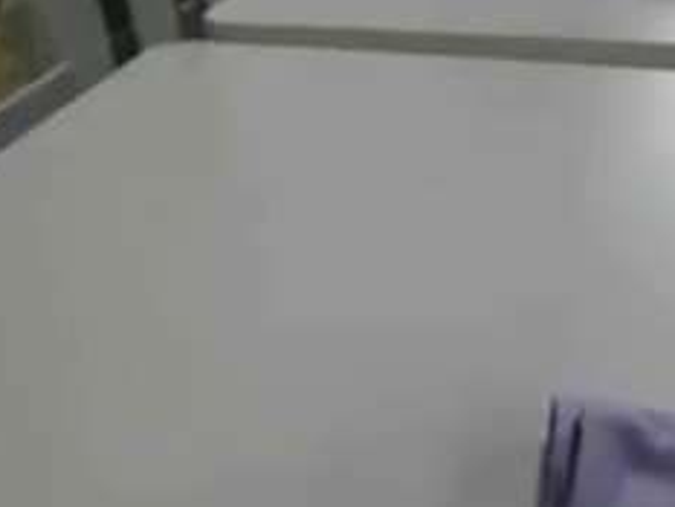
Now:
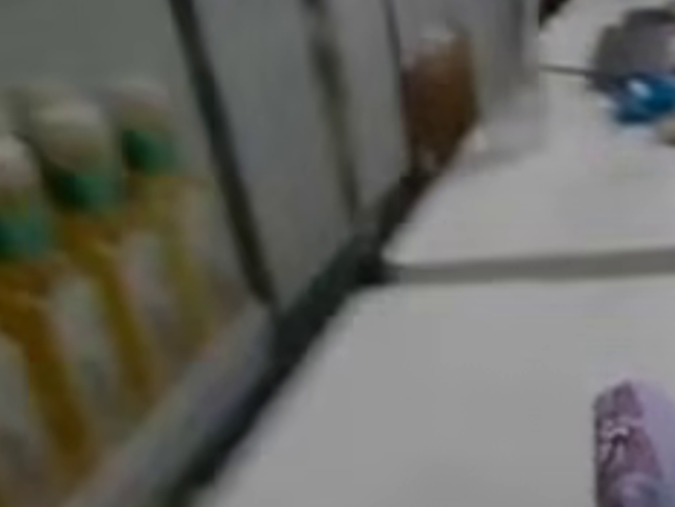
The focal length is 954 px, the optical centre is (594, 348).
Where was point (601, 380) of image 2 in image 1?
[404, 149]
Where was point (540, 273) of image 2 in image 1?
[378, 52]
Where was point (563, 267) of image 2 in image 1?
[404, 48]
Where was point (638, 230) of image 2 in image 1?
[494, 18]
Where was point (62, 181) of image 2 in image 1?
out of view
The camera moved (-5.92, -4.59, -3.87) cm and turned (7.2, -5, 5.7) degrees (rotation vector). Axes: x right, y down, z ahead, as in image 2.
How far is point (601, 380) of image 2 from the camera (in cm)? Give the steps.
In image 1: (404, 149)
Lens distortion: small
Without the rotation = (404, 149) rotated by (-7.2, 5, -5.7) degrees = (479, 288)
Parallax in x = 479 - 601 = -122 px
Pixels from centre = 479 - 594 = -115 px
Depth = (focal length * move right - pixels from centre * move ahead) / parallax = (954 * (-5.92) - (-115) * (-3.87)) / (-122) = (-5647.68 - 445.05) / (-122) = -6092.73 / (-122) = 49.9 cm
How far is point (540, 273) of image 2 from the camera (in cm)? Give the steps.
In image 1: (378, 52)
Lens distortion: small
Without the rotation = (378, 52) rotated by (-7.2, 5, -5.7) degrees = (448, 200)
Parallax in x = 448 - 540 = -92 px
Pixels from centre = 448 - 594 = -146 px
Depth = (focal length * move right - pixels from centre * move ahead) / parallax = (954 * (-5.92) - (-146) * (-3.87)) / (-92) = (-5647.68 - 565.02) / (-92) = -6212.7 / (-92) = 67.5 cm
